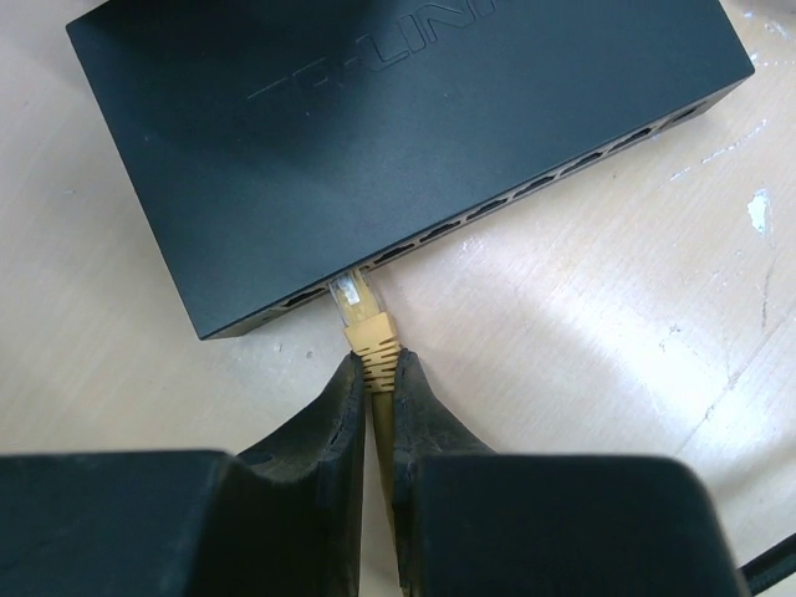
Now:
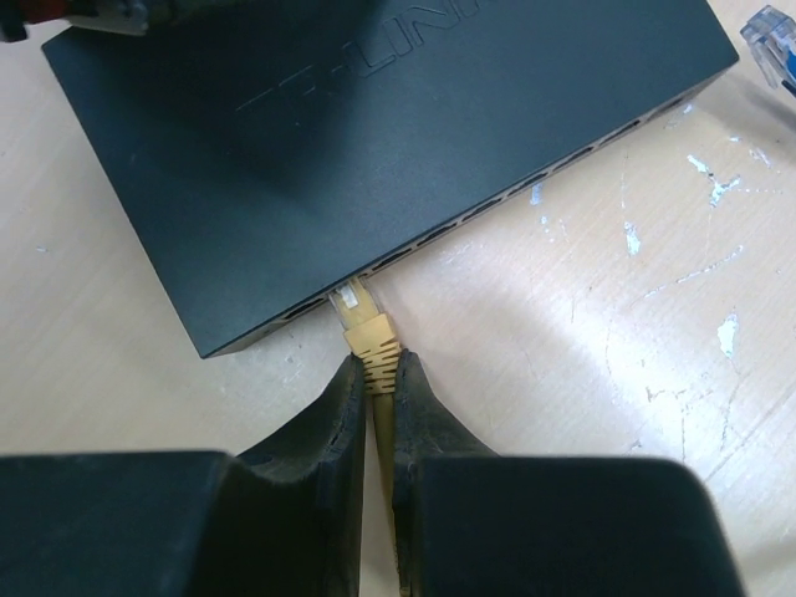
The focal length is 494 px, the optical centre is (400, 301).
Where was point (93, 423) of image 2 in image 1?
[119, 381]
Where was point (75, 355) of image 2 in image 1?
[94, 313]
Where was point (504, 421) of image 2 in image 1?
[540, 325]
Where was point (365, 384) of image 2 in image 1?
on the gripper
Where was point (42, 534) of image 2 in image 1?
on the gripper
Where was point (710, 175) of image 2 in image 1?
hidden
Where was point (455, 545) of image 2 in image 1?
on the gripper
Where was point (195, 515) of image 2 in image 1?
on the gripper
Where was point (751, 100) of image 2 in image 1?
out of view
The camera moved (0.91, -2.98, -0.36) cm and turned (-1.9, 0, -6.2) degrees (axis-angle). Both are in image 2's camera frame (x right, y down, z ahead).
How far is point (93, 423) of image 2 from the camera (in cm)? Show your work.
Same point in image 1: (119, 381)
Lens distortion: small
With the camera's turn undone = (119, 381) rotated by (1.9, 0, 6.2) degrees = (114, 334)
Disparity in y = 334 - 423 = -89 px
Pixels from centre = 334 - 301 = 33 px
Depth = (focal length · move down - pixels from centre · move ahead) / disparity = (494 · (-2.98) - 33 · (-0.36)) / (-89) = (-1472.12 - (-11.88)) / (-89) = -1460.24 / (-89) = 16.4 cm
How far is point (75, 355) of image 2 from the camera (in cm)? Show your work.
Same point in image 1: (94, 313)
Lens distortion: small
With the camera's turn undone = (94, 313) rotated by (1.9, 0, 6.2) degrees = (95, 264)
Disparity in y = 264 - 355 = -91 px
Pixels from centre = 264 - 301 = -37 px
Depth = (focal length · move down - pixels from centre · move ahead) / disparity = (494 · (-2.98) - (-37) · (-0.36)) / (-91) = (-1472.12 - 13.32) / (-91) = -1485.44 / (-91) = 16.3 cm
